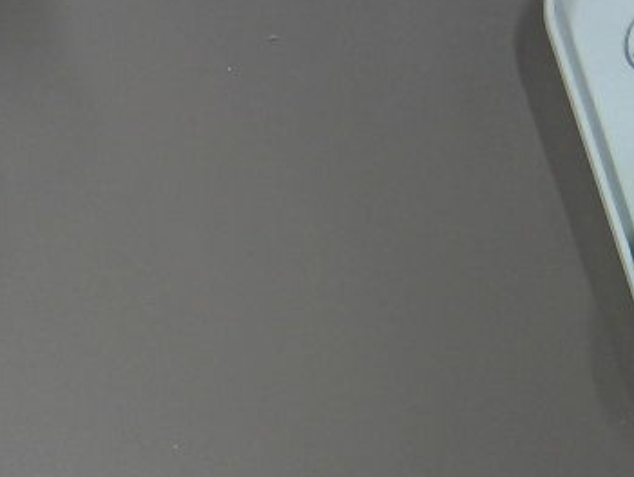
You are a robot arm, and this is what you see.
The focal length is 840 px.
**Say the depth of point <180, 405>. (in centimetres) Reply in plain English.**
The camera's distance to point <180, 405> comes out to 34.4 centimetres.

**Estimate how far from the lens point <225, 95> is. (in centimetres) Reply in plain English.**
The estimated depth of point <225, 95> from the camera is 34.7 centimetres.

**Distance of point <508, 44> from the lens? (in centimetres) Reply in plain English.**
The camera sees point <508, 44> at a depth of 35.4 centimetres.

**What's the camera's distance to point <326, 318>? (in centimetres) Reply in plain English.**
From the lens, point <326, 318> is about 34.8 centimetres away.

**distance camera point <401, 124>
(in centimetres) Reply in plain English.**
The estimated depth of point <401, 124> from the camera is 35.1 centimetres.

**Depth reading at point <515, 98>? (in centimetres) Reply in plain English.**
As far as I can tell, point <515, 98> is 35.4 centimetres from the camera.

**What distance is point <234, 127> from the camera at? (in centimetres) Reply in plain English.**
Relative to the camera, point <234, 127> sits at a depth of 34.7 centimetres.

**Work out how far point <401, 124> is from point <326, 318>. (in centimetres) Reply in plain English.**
Point <326, 318> lies at a distance from point <401, 124> of about 8.4 centimetres.

